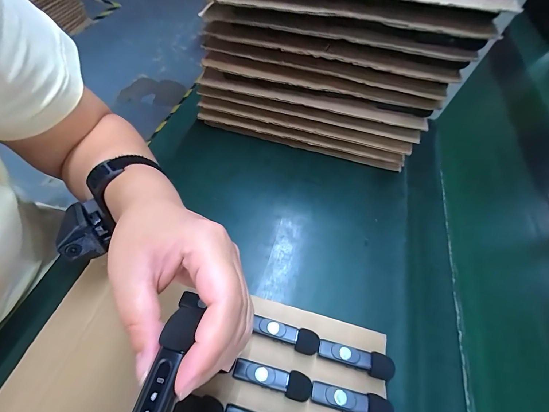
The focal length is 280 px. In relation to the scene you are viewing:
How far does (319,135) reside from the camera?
14.85 inches

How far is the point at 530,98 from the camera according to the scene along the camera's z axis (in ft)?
2.76

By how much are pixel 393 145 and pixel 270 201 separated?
175 millimetres

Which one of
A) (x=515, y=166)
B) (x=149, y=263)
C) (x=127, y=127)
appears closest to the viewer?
(x=149, y=263)

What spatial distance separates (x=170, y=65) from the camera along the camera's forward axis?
1.59 metres

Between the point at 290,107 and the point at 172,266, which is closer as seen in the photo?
the point at 172,266

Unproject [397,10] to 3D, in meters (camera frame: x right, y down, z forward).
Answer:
(0.113, -0.180, 0.255)

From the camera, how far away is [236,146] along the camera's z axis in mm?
409

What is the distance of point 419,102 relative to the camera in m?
0.32

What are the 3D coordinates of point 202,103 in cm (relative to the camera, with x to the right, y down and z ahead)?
(-10.0, -14.2, 38.4)

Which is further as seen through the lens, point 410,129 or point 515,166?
point 515,166

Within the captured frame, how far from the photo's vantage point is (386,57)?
0.29 m

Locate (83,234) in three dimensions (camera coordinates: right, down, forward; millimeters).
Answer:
(-156, 23, 226)

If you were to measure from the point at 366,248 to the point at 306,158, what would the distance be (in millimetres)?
156

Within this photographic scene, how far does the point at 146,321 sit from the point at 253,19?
307 mm

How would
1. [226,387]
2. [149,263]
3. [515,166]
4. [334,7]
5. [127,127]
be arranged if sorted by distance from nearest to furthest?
[149,263] → [226,387] → [334,7] → [127,127] → [515,166]

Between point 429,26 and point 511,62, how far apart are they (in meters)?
0.94

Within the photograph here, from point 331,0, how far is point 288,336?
315 mm

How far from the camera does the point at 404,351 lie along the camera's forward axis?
10.10 inches

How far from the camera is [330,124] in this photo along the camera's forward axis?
360mm

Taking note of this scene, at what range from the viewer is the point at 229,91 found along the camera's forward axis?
1.191 ft

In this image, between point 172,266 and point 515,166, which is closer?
point 172,266

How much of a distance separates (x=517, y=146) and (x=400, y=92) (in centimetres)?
99.0
